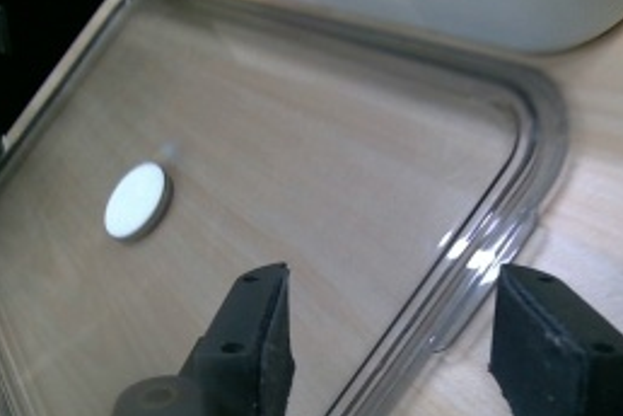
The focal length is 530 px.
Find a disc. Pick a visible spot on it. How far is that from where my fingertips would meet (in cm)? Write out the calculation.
Where the fingertips would meet: at (388, 302), depth ~ 11.2 cm
Disc: at (136, 201), depth ~ 21.9 cm
Ahead = object depth - fingertip depth = 21.9 - 11.2 = 10.7 cm
Right of the fingertips ~ -9.7 cm
Down from the fingertips ~ -3.5 cm
Straight-line distance = sqrt(ahead**2 + right**2 + down**2) = sqrt(10.7**2 + (-9.7)**2 + (-3.5)**2) = 14.9 cm
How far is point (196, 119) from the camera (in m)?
0.23
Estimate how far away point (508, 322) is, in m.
0.09
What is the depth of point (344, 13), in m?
0.20
